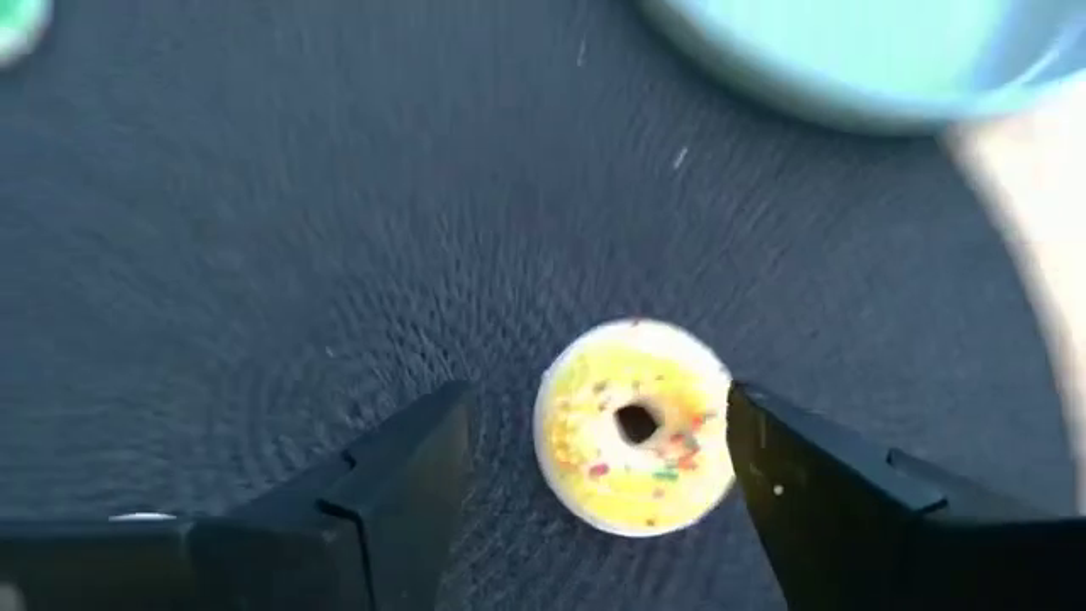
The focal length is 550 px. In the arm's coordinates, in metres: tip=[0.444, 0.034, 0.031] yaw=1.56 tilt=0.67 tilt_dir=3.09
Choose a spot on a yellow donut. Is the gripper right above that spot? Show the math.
Yellow donut: pixel (633, 425)
Spot straight below the gripper: (594, 408)
Offset right in the image ≈ 0.009 m
Offset up in the image ≈ -0.003 m
Image right, in the arm's axes = (cos(yaw), sin(yaw)) = (cos(1.56), sin(1.56)) = (0.011, 1.000)
Image up, in the arm's axes = (-sin(yaw), cos(yaw)) = (-1.000, 0.011)
Move = offset right × image right + offset up × image up = 0.009 × (0.011, 1.000) + (-0.003) × (-1.000, 0.011) = (0.003, 0.009) m
Target = tip + move = (0.444, 0.034) + (0.003, 0.009) = (0.447, 0.043) m
Length of the move = √(0.003² + 0.009²) = 0.009 m
Lined up (within 0.02 m)? 0.009 < 0.02, so yes
